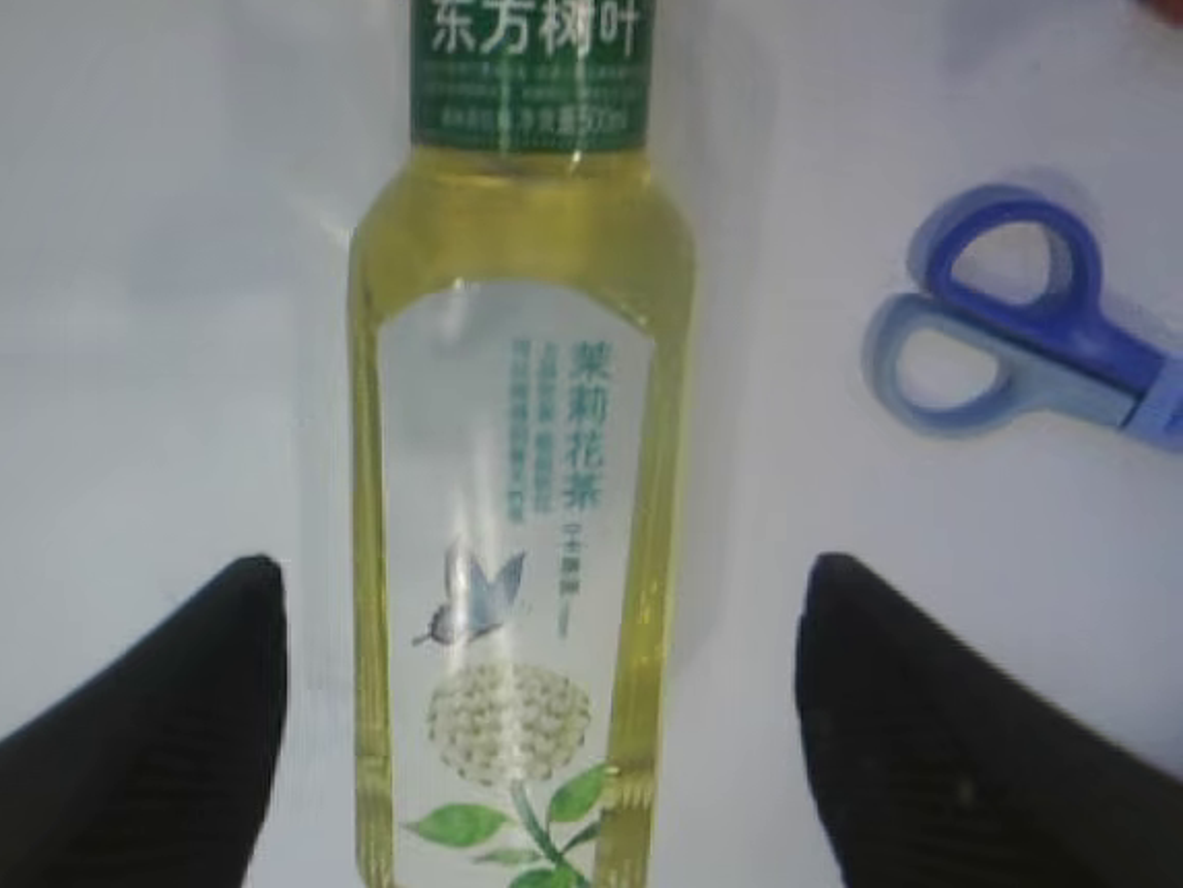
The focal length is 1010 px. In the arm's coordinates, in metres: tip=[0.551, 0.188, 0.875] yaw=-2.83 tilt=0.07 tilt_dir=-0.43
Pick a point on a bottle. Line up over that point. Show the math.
Bottle: at (519, 283)
Where the gripper would land: (554, 467)
Error right in the picture ≈ -0.006 m
Error up in the picture ≈ 0.030 m
Picture right, in the arm's axes = (cos(yaw), sin(yaw)) = (cos(-2.83), sin(-2.83)) = (-0.952, -0.307)
Picture up, in the arm's axes = (-sin(yaw), cos(yaw)) = (0.307, -0.952)
Move = error right · picture right + error up · picture up = -0.006 · (-0.952, -0.307) + 0.030 · (0.307, -0.952) = (0.015, -0.027) m
Target = tip + move = (0.551, 0.188) + (0.015, -0.027) = (0.566, 0.161) m
Length of the move = √(0.015² + (-0.027)²) = 0.031 m
Lined up before moving (within 0.02 m)? 0.031 ≥ 0.02, so no
